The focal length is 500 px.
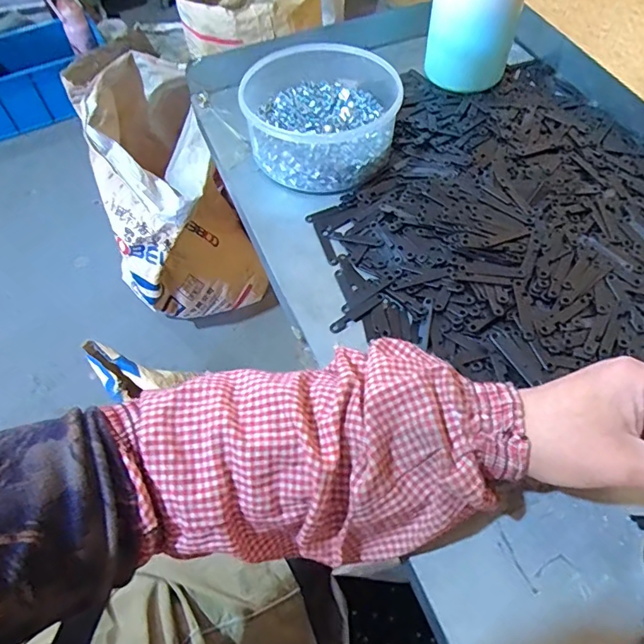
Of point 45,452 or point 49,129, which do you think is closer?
point 45,452

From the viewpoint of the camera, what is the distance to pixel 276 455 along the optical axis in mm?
281

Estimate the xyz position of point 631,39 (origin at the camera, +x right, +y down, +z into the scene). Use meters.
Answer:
(0.775, -0.707, 1.261)

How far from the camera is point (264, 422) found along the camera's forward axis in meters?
0.289

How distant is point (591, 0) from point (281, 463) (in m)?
1.578

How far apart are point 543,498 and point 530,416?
8.6 centimetres

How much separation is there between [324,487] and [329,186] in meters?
0.302

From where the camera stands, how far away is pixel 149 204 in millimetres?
1005

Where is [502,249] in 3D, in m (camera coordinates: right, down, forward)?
(0.148, -0.060, 0.415)

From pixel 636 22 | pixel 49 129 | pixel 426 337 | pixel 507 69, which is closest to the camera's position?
pixel 426 337

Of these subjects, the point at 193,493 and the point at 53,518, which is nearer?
the point at 53,518

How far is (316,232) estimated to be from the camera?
45.7cm

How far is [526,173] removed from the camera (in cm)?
46.7

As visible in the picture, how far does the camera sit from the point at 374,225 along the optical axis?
1.493 ft

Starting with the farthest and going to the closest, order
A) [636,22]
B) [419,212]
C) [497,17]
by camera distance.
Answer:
[636,22], [497,17], [419,212]

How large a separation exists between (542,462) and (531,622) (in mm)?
97

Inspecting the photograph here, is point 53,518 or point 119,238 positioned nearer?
point 53,518

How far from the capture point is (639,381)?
0.263m

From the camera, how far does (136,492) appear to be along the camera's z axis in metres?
0.268

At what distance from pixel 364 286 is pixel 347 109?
21.0 cm

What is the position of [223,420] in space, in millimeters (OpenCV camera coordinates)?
(-56, 55, 285)

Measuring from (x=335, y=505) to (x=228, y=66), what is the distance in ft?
1.669

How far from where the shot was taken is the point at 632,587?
11.68 inches
